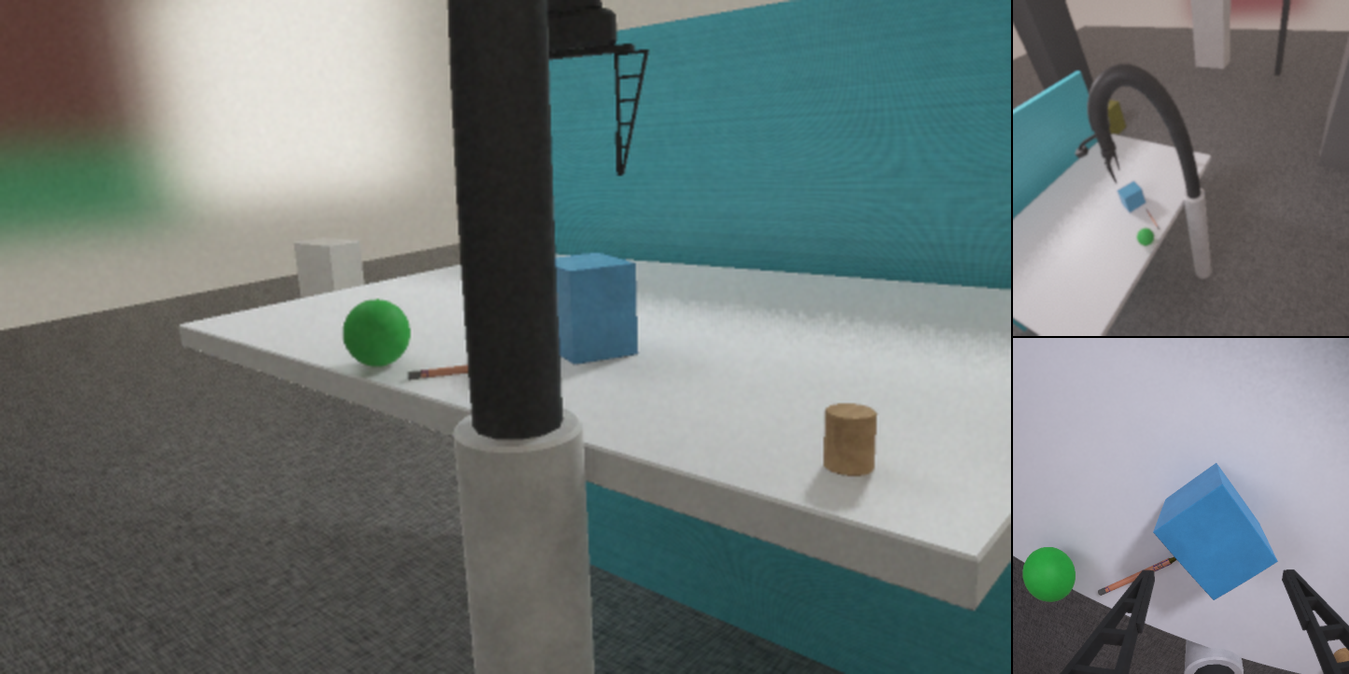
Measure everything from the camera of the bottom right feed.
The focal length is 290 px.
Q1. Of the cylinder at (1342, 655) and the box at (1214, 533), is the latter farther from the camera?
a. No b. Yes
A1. a.

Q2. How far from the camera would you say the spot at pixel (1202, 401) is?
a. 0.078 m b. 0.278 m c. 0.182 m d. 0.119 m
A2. b.

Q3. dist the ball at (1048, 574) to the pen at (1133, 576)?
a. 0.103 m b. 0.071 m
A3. a.

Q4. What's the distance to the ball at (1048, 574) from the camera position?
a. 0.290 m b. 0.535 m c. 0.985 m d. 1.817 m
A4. a.

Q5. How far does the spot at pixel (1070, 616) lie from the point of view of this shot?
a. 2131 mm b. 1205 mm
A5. b.

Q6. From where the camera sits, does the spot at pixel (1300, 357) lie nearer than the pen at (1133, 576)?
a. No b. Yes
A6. b.

